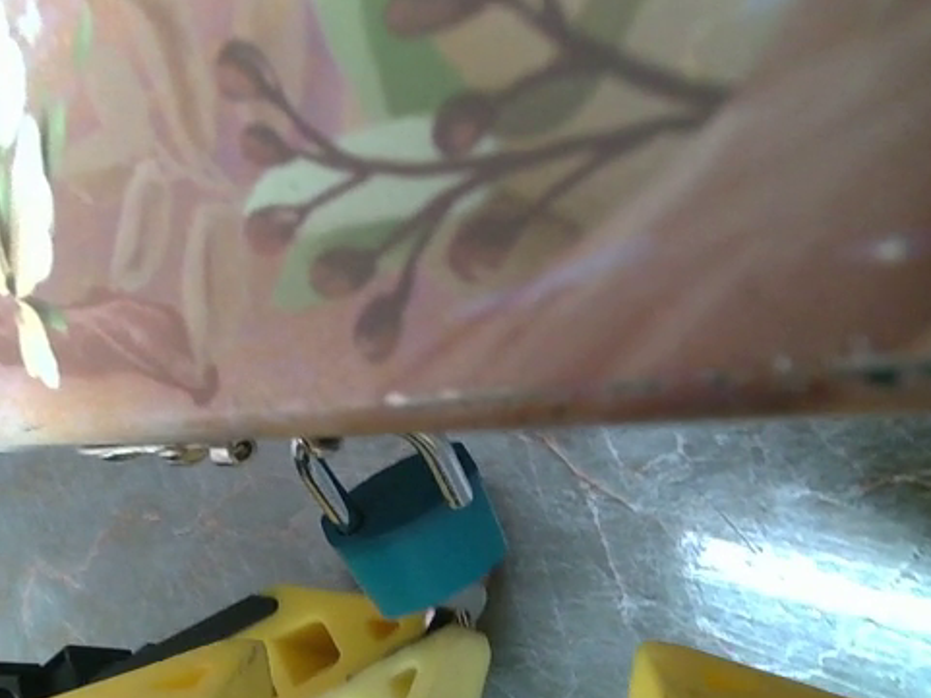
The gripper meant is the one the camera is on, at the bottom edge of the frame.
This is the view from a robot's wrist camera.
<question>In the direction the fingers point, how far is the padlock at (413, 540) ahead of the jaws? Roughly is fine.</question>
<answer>approx. 3 centimetres</answer>
